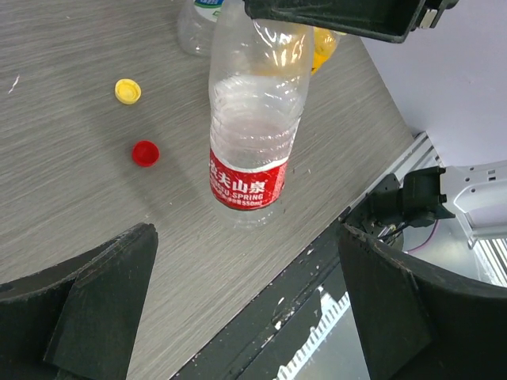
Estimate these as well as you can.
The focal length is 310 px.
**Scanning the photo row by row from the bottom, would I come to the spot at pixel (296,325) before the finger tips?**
yes

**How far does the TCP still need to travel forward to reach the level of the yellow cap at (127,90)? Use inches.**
10.7 in

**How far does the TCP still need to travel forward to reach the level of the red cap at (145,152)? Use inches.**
8.3 in

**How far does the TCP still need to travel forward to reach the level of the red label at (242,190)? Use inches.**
2.6 in

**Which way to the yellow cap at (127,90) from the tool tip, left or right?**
left

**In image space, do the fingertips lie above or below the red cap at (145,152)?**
below

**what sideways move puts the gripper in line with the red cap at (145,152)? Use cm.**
13.3 cm to the left

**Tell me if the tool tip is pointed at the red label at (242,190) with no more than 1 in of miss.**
no

